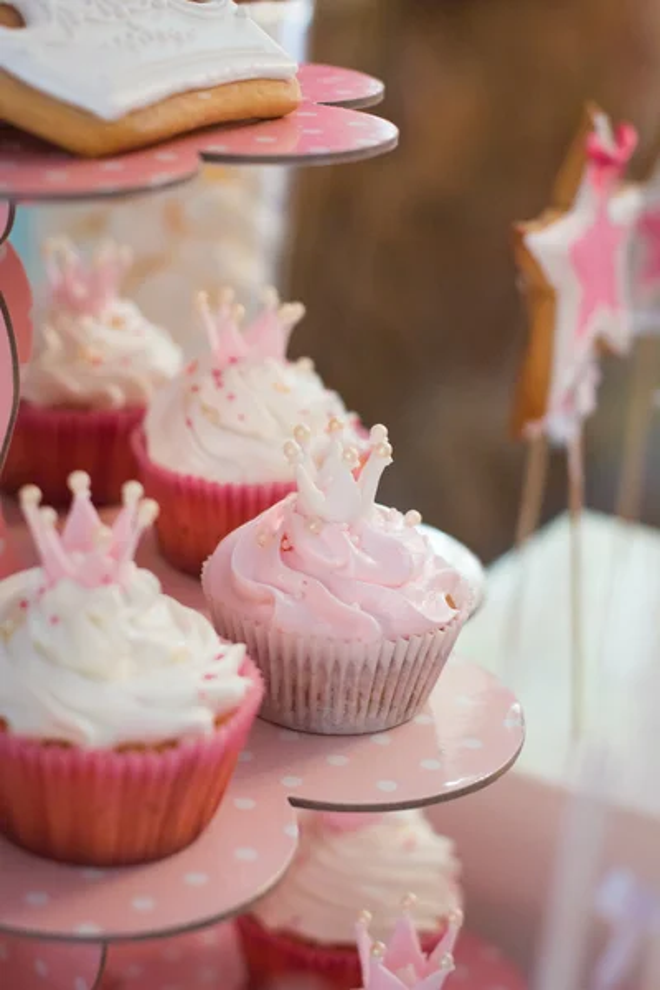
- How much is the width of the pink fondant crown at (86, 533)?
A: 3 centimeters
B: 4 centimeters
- A
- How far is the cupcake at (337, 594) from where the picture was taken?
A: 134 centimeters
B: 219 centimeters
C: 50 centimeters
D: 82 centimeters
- C
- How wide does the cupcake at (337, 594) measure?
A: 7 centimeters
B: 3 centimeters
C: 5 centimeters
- A
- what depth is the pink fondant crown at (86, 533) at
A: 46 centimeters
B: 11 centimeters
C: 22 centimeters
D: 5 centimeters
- A
